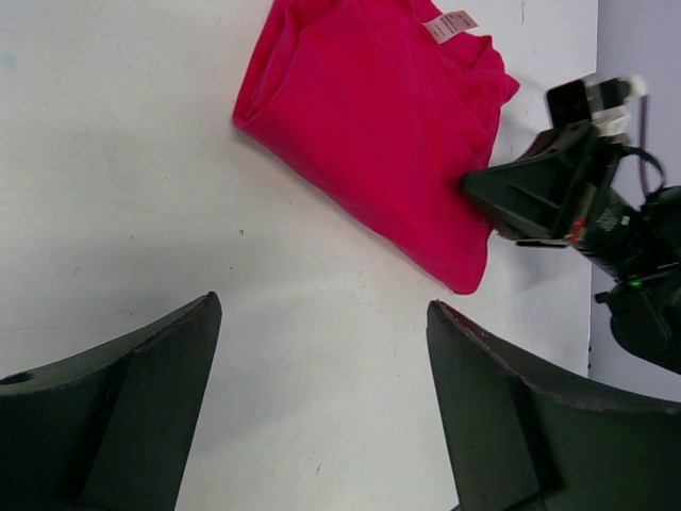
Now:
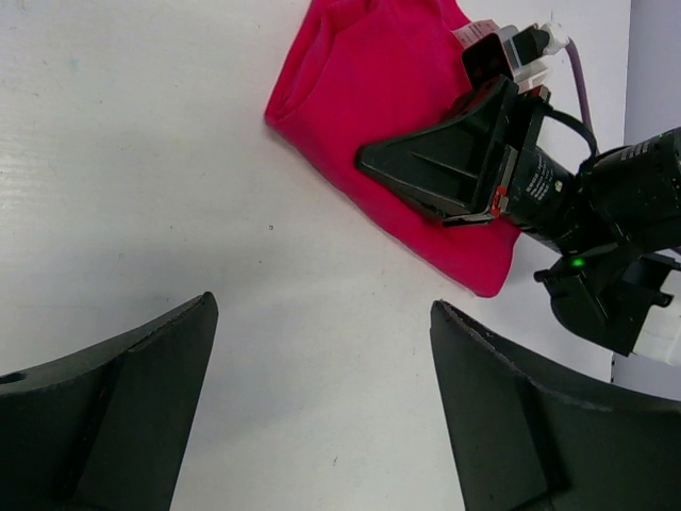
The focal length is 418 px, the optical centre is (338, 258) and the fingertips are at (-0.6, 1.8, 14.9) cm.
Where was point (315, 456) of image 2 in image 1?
[298, 465]
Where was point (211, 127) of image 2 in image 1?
[172, 128]
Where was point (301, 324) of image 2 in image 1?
[279, 329]
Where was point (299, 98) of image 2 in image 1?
[267, 96]
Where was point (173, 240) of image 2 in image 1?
[135, 249]
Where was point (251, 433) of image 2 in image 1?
[231, 446]
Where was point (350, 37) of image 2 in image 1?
[318, 33]
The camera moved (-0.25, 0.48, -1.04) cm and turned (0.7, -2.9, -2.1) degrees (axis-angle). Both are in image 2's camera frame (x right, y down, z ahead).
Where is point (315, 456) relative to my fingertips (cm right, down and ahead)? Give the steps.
Same point in image 1: (298, 465)
Lens distortion: small, but the point shifts too little to triangulate reliably
Depth ≈ 29.7 cm
Right of the camera = (x − centre x) × depth / focal length = (315 − 338) × 29.7 / 418 = -1.6 cm
Down from the camera = (y − centre y) × depth / focal length = (456 − 258) × 29.7 / 418 = 14.1 cm
From the fingertips = (right, down, depth) − fingertips = (-1.6, 14.1, 29.7) − (-0.6, 1.8, 14.9) = (-1.0, 12.3, 14.8) cm
If I closed now, would that point be between the fingertips? no
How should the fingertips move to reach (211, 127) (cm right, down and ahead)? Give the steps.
Same point in image 1: (172, 128)
Lens distortion: small
Corrected for the turn = (172, 128) rotated by (-0.7, 2.9, 2.1) degrees = (201, 130)
Disparity in x = 201 − 211 = -10 px
Pixels from centre = 201 − 338 = -137 px
Depth = (focal length × move right − pixels from centre × move ahead) / disparity = (418 × (-0.25) − (-137) × (-1.04)) / (-10) = (-104.5 − 142.48) / (-10) = -246.98 / (-10) = 24.7 cm
Right of the camera ≈ -7.6 cm
Down from the camera ≈ -7.8 cm
From the fingertips = (right, down, depth) − fingertips = (-7.6, -7.8, 24.7) − (-0.6, 1.8, 14.9) = (-7.0, -9.6, 9.8) cm
If I closed now, would that point be between the fingertips? no
